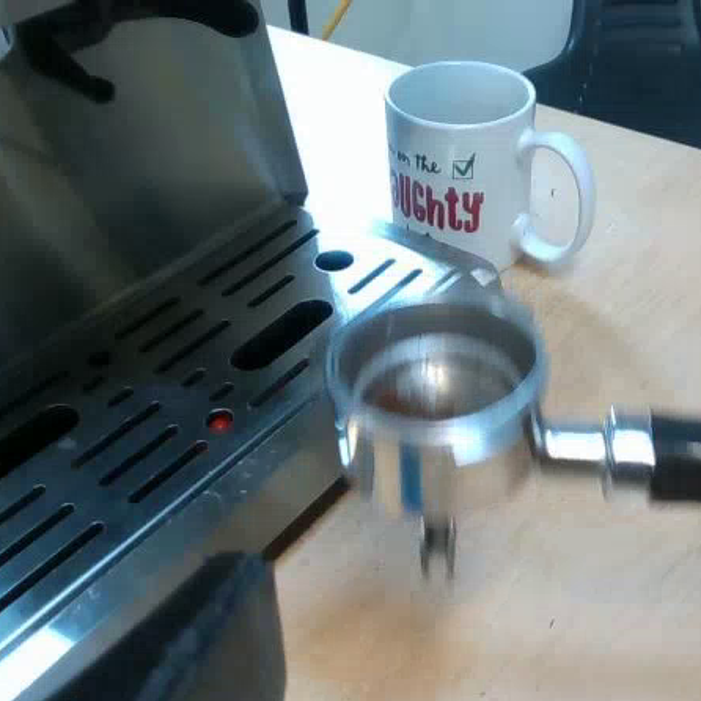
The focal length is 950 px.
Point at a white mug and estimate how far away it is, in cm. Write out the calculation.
Location: (462, 137)
Opposite edges: (390, 172), (586, 157)
Size in the image = sqrt((586 - 390)**2 + (172 - 157)**2) = 197 px
Real size ~ 10.7 cm
Depth = focal length * real size / size in the image = 950 * 10.7 / 197 = 51.6 cm
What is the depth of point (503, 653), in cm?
36.0
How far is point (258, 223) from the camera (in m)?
0.479
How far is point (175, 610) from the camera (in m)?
0.098
